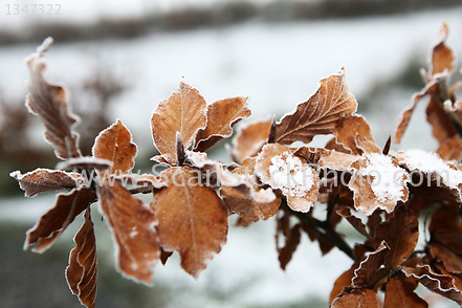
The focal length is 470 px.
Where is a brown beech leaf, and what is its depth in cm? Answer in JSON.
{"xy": [51, 107], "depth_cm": 27.1}
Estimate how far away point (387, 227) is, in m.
0.37
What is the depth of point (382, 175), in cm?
32.9
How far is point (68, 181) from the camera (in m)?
0.33
